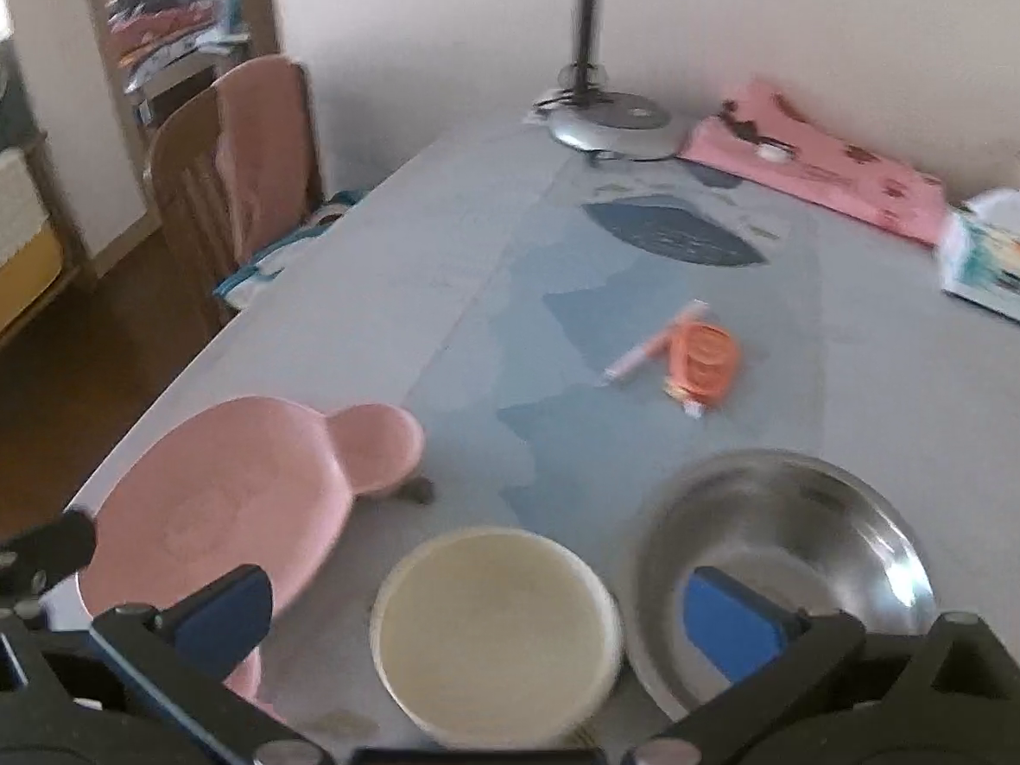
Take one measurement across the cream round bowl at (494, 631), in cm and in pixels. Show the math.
True span ≈ 12.0 cm
Edges: (370, 638), (622, 638)
Span in the image = 622 − 370 = 252 px
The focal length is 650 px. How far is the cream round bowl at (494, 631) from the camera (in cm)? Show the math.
Distance = focal length × true span / span in the image = 650 × 12.0 / 252 = 31.0 cm
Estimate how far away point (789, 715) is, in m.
0.06
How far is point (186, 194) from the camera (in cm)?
85.9
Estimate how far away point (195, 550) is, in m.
0.38
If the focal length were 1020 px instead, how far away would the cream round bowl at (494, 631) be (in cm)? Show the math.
Distance = focal length × true span / span in the image = 1020 × 12.0 / 252 = 48.6 cm
